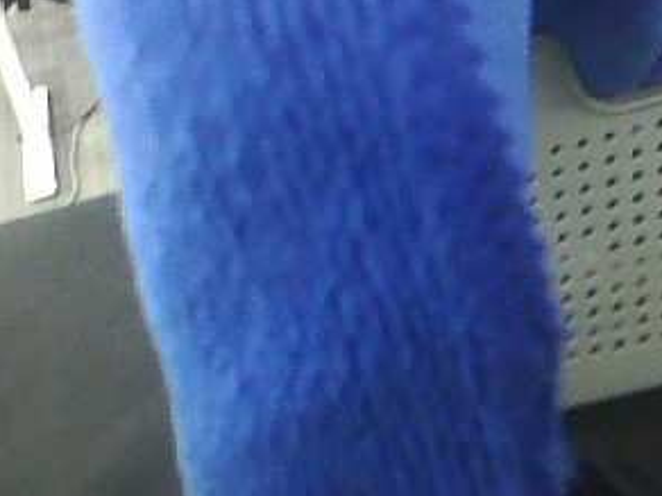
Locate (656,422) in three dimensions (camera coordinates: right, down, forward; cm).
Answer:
(11.7, 6.3, 42.5)

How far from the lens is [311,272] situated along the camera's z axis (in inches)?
3.61

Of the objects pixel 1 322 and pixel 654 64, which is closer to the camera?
pixel 654 64

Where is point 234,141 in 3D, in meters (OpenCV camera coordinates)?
(-0.008, -0.008, 0.089)

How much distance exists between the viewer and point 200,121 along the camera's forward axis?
0.089 metres

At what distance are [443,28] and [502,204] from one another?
14 millimetres

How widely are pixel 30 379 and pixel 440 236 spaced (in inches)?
17.81

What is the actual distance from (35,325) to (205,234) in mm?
472

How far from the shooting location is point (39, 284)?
1.866ft

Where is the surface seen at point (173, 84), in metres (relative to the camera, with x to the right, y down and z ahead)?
(-0.012, -0.013, 0.089)

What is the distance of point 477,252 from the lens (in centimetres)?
9.0

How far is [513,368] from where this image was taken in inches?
3.65

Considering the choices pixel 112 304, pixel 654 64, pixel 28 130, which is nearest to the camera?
pixel 654 64

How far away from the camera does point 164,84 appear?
8.9 centimetres

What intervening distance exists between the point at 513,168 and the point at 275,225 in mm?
19

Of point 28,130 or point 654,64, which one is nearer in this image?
point 654,64

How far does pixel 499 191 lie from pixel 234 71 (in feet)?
0.074

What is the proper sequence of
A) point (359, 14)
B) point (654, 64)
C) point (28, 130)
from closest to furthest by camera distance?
point (359, 14)
point (654, 64)
point (28, 130)

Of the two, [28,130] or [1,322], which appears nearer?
[1,322]

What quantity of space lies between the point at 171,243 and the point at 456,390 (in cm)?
2.6

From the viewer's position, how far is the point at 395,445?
0.096m

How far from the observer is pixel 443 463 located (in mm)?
96

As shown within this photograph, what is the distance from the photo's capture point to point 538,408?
9.4 centimetres
